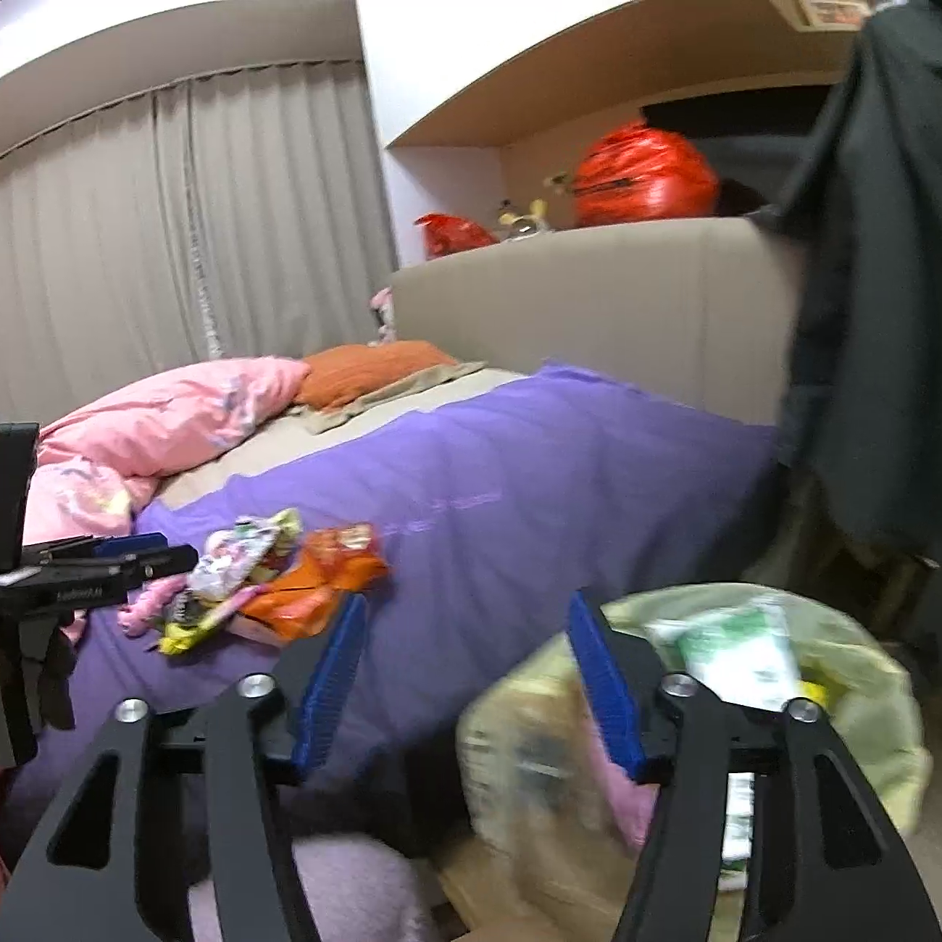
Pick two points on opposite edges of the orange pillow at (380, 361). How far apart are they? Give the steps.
True size: about 36.4 cm
Opposite edges: (299, 391), (430, 343)
Size in pixels = sqrt((430 - 299)^2 + (391 - 343)^2) = 140 px
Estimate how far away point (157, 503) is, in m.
0.62
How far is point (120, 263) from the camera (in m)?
1.46
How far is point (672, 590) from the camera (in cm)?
24.4
